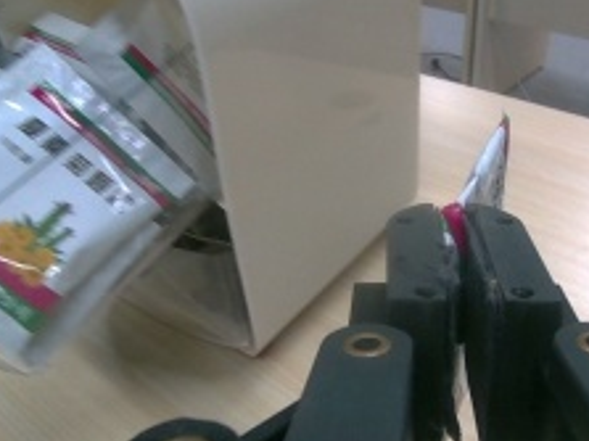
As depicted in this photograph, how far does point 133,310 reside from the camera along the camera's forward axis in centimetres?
33.9

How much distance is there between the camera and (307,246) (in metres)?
0.280

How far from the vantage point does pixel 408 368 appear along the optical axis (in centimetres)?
6.5

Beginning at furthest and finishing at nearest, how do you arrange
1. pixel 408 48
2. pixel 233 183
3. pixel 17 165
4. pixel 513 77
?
pixel 513 77 > pixel 408 48 > pixel 233 183 > pixel 17 165

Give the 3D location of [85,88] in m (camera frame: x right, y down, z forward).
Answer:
(-0.069, -0.045, 0.209)

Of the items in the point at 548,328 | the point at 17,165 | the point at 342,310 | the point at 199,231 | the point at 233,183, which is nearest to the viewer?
the point at 548,328

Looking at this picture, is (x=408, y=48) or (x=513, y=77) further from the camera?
(x=513, y=77)

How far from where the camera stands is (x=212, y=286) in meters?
0.255

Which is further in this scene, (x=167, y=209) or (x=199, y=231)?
(x=199, y=231)

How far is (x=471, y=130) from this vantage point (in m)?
0.466

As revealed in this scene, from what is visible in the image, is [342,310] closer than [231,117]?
No

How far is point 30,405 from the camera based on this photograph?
0.295 m

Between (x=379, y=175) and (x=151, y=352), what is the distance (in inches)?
5.89

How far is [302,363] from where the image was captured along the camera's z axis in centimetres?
29.3

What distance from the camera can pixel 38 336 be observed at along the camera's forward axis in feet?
0.652

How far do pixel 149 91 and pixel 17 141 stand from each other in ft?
0.141

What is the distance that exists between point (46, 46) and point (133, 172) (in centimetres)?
5.1

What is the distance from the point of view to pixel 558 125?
1.514 feet

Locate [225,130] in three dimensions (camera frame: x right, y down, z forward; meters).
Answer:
(-0.023, -0.032, 0.211)

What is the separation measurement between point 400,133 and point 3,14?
0.192 meters

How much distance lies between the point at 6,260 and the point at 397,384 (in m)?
0.162

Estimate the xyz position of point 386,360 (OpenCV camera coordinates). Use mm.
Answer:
(11, 16, 67)

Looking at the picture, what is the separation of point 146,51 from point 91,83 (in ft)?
0.079
